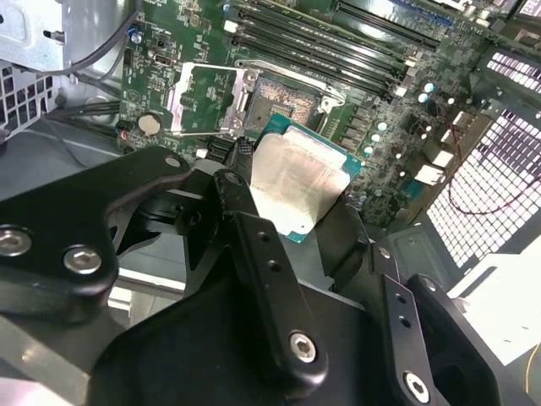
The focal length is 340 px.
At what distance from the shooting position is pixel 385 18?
26.0 centimetres

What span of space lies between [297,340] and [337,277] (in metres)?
0.068

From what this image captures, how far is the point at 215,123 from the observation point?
318mm

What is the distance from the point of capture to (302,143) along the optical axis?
135mm

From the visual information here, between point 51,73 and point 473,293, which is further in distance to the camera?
point 473,293

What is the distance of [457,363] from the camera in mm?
91

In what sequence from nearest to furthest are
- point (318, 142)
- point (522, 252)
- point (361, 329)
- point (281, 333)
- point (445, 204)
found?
point (281, 333)
point (361, 329)
point (318, 142)
point (522, 252)
point (445, 204)

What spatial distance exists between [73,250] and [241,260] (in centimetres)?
3.5

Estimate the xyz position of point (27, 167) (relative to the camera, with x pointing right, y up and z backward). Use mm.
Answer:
(-204, 29, -280)

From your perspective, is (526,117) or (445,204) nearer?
(526,117)

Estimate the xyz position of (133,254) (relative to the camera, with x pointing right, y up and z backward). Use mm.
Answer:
(-96, -37, -238)

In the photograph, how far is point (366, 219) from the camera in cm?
37.9

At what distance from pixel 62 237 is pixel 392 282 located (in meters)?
0.085

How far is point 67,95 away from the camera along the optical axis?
32.2cm

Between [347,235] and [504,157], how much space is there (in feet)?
0.645

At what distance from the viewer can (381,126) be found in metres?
0.306

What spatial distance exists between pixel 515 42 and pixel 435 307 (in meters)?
0.195

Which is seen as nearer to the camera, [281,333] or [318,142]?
[281,333]

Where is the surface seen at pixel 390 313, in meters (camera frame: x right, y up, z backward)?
(0.031, -0.028, -0.084)

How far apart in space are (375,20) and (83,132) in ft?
0.958

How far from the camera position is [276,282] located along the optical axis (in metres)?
0.074

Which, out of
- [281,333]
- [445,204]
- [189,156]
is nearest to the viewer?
[281,333]

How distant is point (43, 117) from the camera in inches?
11.91
